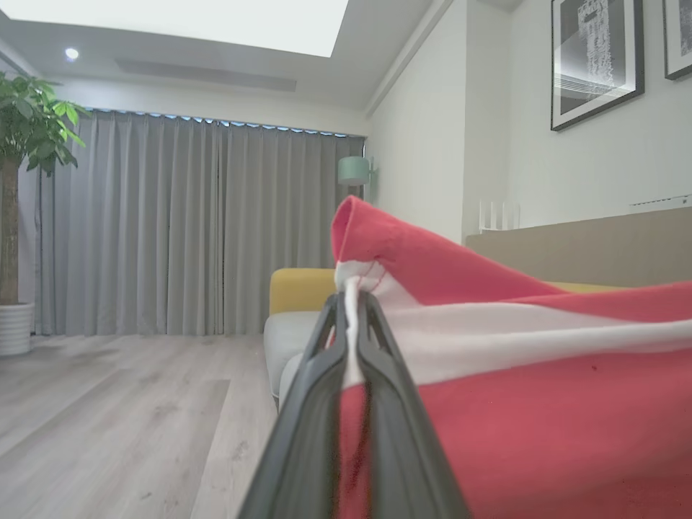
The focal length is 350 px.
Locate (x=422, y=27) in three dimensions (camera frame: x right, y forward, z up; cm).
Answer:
(49.0, 230.3, 149.5)

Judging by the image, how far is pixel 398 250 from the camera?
0.383 feet

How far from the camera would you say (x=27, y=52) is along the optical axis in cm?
273.3

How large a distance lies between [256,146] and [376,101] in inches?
47.99

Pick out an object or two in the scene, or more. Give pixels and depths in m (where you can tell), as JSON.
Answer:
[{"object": "grey pleated curtains", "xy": [176, 231], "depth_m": 3.269}, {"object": "red white-striped garment", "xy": [574, 404]}]

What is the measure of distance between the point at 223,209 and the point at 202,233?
30.6 cm

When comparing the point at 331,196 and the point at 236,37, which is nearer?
the point at 236,37

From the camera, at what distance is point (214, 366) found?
2.318m

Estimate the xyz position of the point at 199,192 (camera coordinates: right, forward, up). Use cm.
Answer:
(-137.0, 333.2, 62.8)

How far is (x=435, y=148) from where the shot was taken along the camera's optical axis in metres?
2.153

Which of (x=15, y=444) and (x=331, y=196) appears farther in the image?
(x=331, y=196)

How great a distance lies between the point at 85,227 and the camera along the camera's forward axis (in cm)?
311.7

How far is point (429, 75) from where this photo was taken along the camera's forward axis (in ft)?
7.423

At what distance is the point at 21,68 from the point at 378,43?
9.204 feet

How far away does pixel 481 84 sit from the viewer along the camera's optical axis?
187.0 cm

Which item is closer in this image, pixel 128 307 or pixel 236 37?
pixel 236 37

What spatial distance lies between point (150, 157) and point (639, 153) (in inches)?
138.81

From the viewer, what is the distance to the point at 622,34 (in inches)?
50.31
